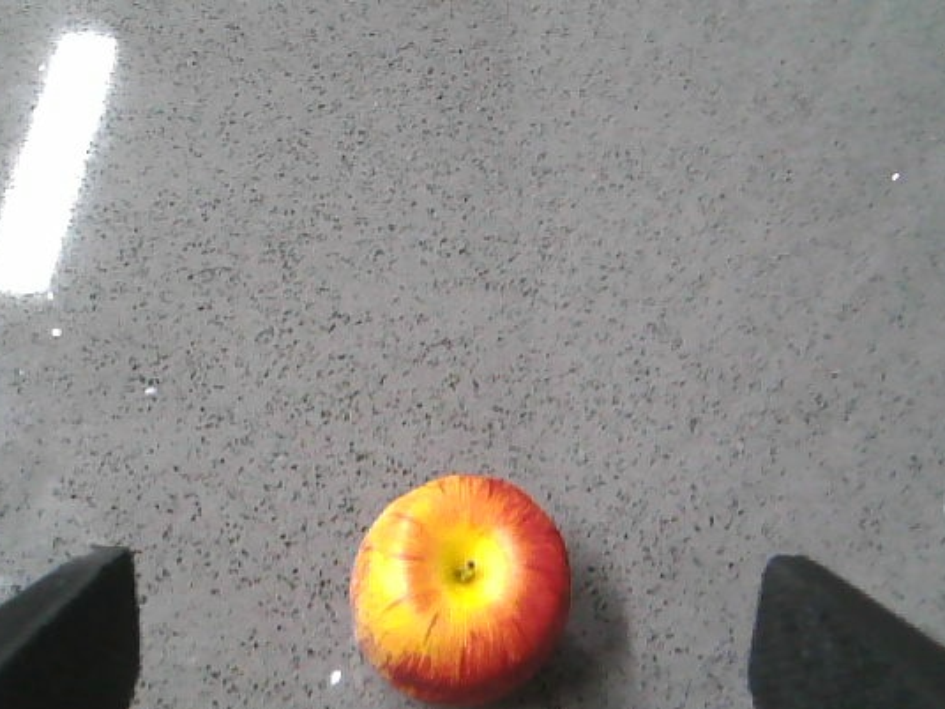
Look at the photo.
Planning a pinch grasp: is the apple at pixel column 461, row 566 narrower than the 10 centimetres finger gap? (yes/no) Yes
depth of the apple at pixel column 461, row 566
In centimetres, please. Roughly 27.4 centimetres from the viewpoint.
